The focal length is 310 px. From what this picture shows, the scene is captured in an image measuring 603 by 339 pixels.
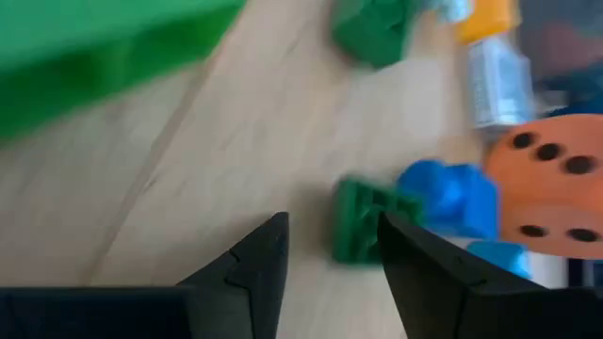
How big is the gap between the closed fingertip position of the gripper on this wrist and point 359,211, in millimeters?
10

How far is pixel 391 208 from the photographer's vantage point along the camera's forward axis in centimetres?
11.7

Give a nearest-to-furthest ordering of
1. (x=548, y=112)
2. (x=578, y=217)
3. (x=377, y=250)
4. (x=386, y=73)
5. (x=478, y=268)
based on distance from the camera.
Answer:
1. (x=478, y=268)
2. (x=377, y=250)
3. (x=386, y=73)
4. (x=578, y=217)
5. (x=548, y=112)

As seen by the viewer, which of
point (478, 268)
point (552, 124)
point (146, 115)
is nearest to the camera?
point (478, 268)

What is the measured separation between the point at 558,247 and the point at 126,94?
0.286 meters

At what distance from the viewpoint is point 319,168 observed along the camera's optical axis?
0.416 ft

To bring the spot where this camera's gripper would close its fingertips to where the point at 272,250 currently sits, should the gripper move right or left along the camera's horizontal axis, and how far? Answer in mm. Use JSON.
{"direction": "left", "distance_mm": 18}

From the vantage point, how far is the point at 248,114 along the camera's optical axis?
107 mm

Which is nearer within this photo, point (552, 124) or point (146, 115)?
point (146, 115)

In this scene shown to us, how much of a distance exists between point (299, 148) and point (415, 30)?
13.1 cm

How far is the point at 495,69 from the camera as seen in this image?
0.772ft

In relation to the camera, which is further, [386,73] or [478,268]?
[386,73]

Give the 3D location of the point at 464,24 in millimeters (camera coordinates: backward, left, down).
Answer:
(-226, -121, -109)

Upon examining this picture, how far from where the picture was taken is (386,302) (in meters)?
0.154

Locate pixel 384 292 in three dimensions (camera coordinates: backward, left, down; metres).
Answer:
(-0.153, -0.041, 0.061)

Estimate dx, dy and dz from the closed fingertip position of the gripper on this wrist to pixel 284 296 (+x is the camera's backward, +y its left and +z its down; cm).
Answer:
(-0.3, 1.8, 2.7)

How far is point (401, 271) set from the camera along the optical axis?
0.085 meters

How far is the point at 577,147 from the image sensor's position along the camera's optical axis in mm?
198

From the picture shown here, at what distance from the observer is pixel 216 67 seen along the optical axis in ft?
0.325

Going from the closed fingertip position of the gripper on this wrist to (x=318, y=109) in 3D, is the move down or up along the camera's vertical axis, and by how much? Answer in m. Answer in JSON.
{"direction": "up", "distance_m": 0.044}

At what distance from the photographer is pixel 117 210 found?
0.078 metres

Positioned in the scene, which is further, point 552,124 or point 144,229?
point 552,124

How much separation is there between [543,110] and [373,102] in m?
0.361

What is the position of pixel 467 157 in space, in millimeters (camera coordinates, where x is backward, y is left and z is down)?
(-232, -125, -10)

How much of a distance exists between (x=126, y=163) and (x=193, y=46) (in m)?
0.038

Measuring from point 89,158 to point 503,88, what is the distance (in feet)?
0.933

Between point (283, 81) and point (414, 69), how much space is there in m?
0.108
